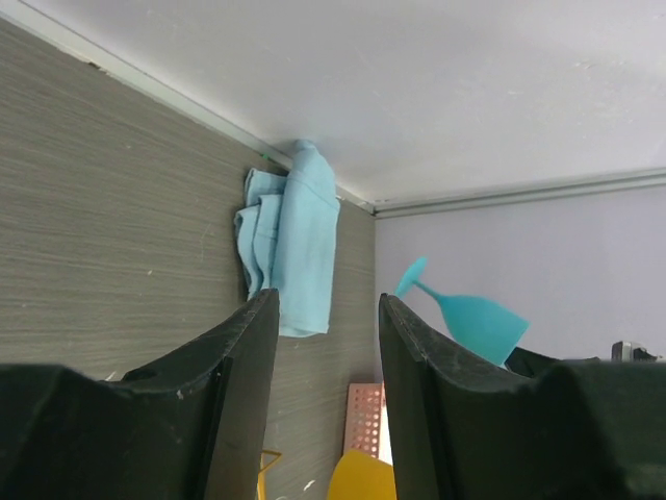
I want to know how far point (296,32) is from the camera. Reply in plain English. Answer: The scene depth at point (296,32) is 0.435 metres.
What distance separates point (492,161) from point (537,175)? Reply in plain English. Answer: Straight-line distance, point (492,161) to point (537,175): 0.140 metres.
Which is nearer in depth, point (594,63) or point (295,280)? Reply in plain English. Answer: In the comparison between point (594,63) and point (295,280), the closer to the camera is point (594,63).
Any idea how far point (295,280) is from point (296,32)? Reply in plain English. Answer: From point (295,280) to point (296,32) it is 0.345 metres.
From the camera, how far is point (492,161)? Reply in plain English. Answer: Along the camera's viewing axis, point (492,161) is 0.787 metres out.
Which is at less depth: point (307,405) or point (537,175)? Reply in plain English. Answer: From the camera's viewpoint, the closer of point (307,405) and point (537,175) is point (307,405).
